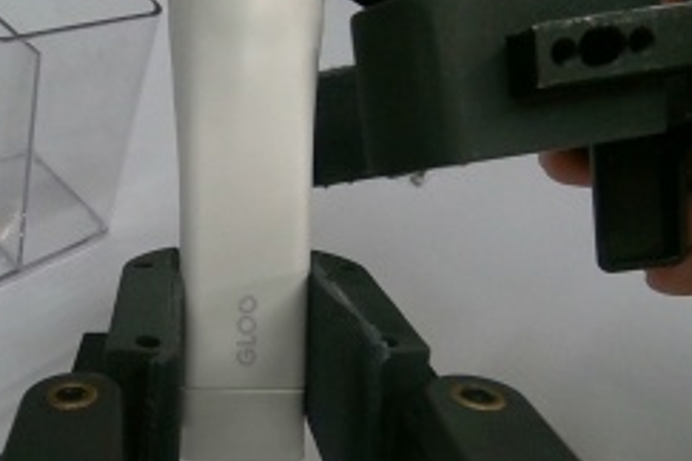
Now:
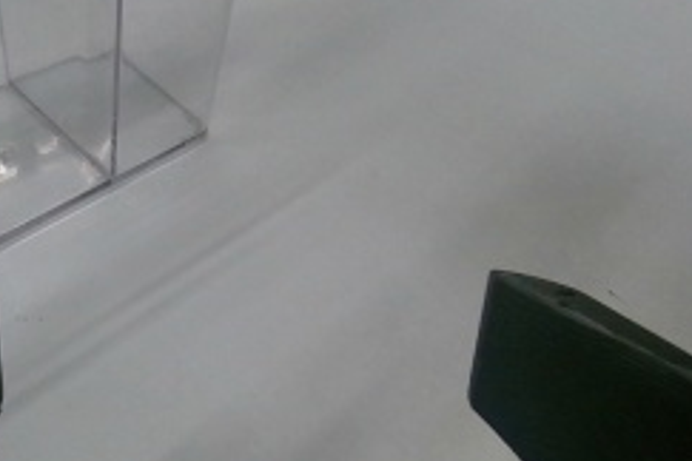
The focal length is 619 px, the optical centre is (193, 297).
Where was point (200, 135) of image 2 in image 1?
[102, 232]
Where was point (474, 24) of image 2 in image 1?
hidden
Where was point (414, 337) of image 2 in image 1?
hidden
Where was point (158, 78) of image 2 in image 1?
[65, 180]
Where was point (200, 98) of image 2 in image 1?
[105, 198]
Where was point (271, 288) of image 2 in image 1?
hidden
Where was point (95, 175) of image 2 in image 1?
[3, 263]
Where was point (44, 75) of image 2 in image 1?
out of view
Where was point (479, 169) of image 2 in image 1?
hidden
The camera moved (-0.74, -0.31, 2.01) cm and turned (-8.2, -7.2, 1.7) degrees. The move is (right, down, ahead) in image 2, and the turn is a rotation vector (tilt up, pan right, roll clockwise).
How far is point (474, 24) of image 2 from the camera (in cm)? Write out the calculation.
Match in image 1: hidden, so can't triangulate
Depth by eye ≈ 27.0 cm
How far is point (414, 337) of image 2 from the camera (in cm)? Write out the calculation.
Match in image 1: hidden, so can't triangulate
Depth by eye ≈ 16.7 cm
